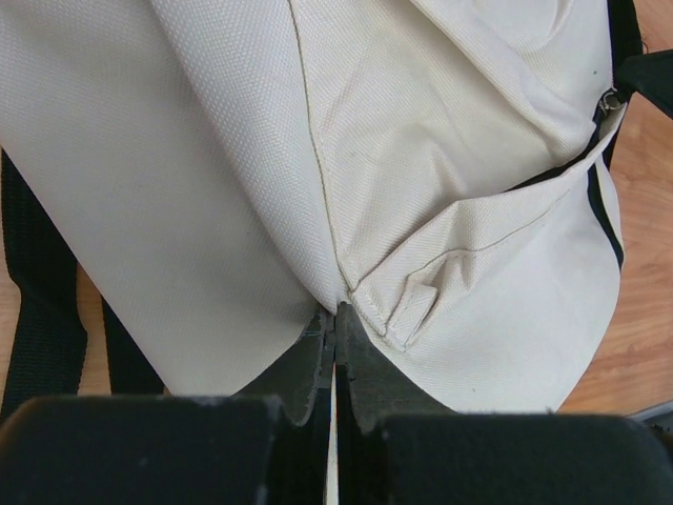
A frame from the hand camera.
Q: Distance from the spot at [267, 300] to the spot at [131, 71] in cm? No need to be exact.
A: 7 cm.
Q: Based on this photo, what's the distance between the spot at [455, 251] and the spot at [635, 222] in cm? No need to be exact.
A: 36 cm.
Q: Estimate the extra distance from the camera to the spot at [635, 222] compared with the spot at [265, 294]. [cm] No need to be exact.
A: 31 cm.
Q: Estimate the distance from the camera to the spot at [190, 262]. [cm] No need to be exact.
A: 14 cm.
